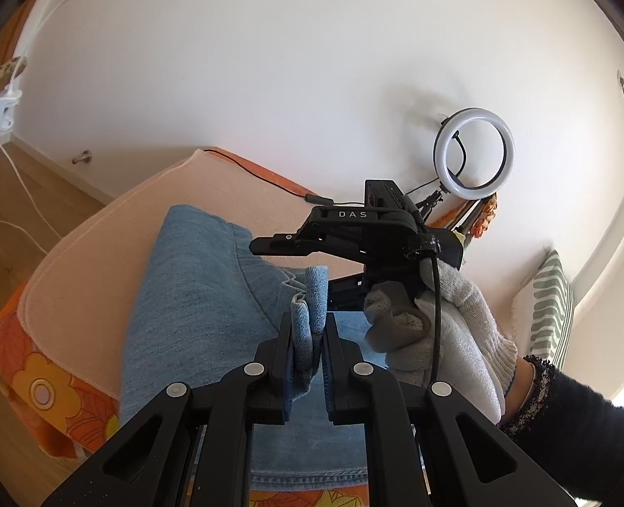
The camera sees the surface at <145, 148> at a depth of 544 millimetres.
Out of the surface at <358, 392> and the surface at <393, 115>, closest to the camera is the surface at <358, 392>.
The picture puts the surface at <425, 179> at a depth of 606 millimetres.
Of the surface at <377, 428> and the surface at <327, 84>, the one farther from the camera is the surface at <327, 84>.
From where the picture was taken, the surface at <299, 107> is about 515 millimetres away.
